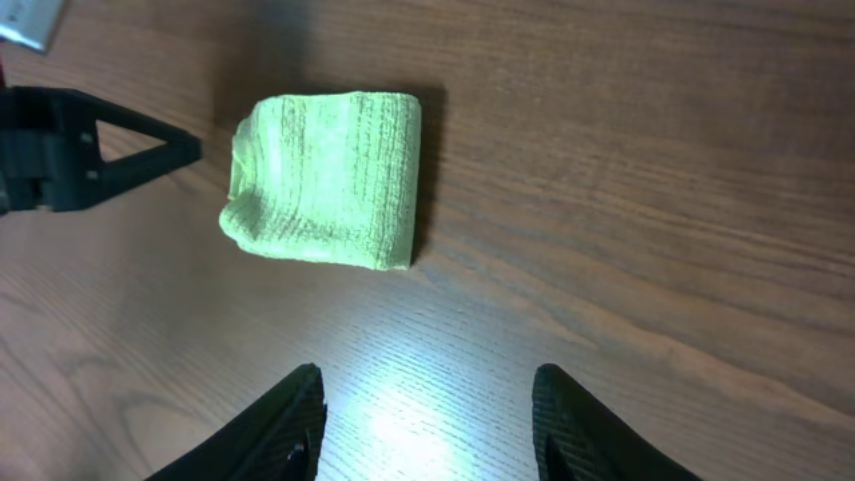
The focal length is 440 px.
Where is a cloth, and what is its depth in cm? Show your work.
Location: (325, 147)
Edges: (314, 261), (325, 97)
Span in the image = sqrt((325 - 314)**2 + (261 - 97)**2) = 164 px
Physical span ~ 11.2 cm
Depth = focal length * physical span / span in the image = 440 * 11.2 / 164 = 30.0 cm
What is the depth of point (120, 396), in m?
0.409
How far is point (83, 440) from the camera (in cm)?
42.6
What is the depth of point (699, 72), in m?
0.245
